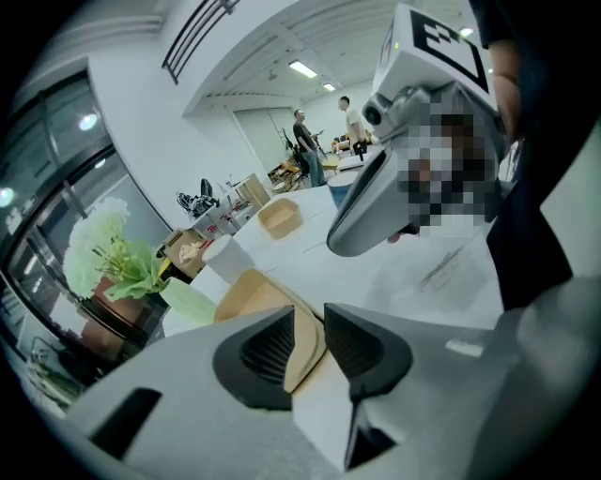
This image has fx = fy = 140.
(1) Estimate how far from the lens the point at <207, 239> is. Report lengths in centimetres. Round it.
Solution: 168 centimetres.
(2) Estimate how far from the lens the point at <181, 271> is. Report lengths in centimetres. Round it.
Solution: 161 centimetres.
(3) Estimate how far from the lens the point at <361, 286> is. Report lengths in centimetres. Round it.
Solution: 20 centimetres.
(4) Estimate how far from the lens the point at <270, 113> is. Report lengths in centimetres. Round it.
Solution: 339 centimetres.
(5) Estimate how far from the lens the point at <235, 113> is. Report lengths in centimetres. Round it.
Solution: 249 centimetres.
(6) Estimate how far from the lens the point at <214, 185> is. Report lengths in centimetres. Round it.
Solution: 217 centimetres.
